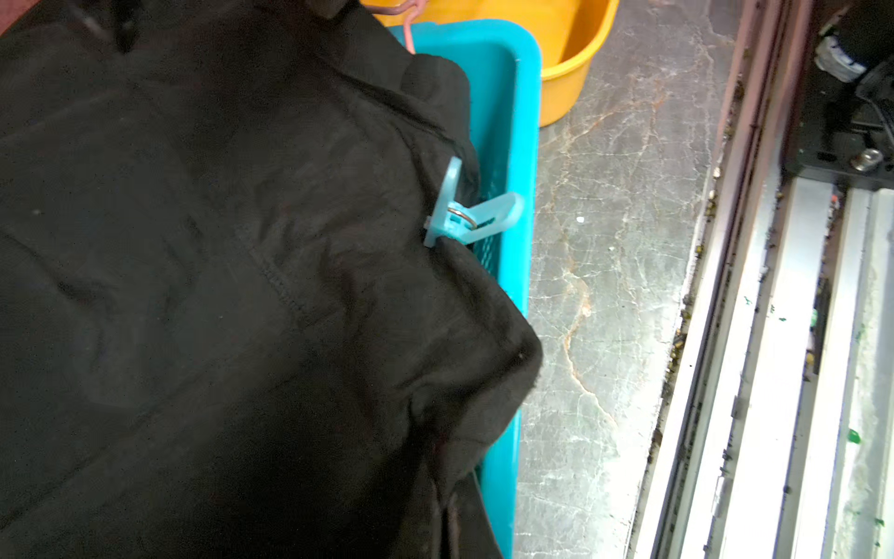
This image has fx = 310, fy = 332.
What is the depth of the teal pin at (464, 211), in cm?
13.5
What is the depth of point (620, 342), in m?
0.214
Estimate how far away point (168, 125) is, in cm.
17.7
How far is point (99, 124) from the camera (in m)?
0.175
